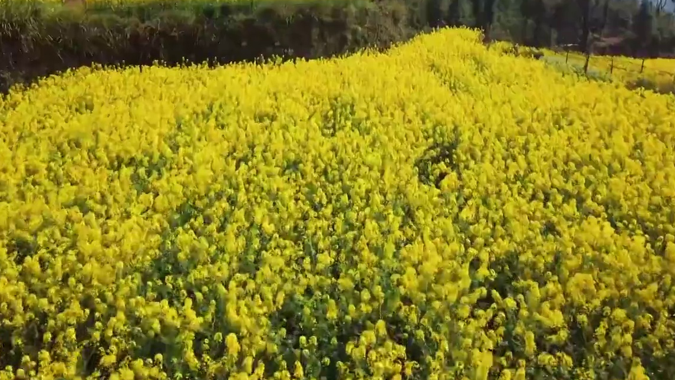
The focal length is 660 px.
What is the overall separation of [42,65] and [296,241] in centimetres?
438

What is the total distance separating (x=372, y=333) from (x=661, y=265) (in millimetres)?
2365

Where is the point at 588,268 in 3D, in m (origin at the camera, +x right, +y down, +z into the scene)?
(1.91, 0.60, 5.05)

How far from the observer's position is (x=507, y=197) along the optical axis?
6.00 metres

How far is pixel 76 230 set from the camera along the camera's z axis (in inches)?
202

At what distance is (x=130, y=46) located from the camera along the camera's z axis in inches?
354

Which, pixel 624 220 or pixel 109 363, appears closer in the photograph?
pixel 109 363

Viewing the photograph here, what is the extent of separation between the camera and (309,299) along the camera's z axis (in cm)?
473

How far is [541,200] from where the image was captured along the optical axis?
6.08 m

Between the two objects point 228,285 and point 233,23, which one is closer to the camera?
point 228,285

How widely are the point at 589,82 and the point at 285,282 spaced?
5.79 meters

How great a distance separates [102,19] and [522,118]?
5382 millimetres

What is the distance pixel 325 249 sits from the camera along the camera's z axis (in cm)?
526

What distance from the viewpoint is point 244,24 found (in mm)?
10120

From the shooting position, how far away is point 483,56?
1074 cm

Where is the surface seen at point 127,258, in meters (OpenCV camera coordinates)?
(-1.56, 0.51, 4.92)

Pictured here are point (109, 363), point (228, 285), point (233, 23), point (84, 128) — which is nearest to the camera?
point (109, 363)

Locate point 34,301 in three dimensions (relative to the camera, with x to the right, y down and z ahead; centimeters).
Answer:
(-203, 74, 442)

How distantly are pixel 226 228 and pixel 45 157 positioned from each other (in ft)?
6.67

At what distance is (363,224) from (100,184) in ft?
7.72

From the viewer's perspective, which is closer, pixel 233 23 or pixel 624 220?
pixel 624 220

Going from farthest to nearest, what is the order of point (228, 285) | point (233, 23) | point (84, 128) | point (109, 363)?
point (233, 23) > point (84, 128) > point (228, 285) > point (109, 363)

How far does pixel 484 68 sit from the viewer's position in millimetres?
10141
